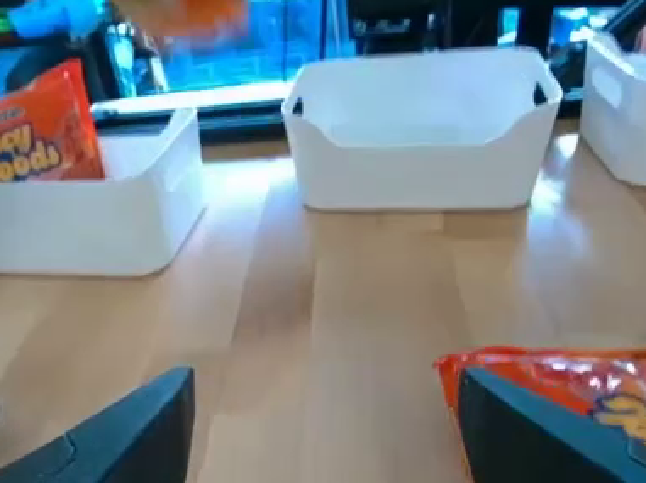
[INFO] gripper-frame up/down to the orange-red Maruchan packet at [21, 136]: up: 2.5 cm
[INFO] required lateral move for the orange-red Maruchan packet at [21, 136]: left
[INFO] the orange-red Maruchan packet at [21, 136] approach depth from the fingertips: 33.3 cm
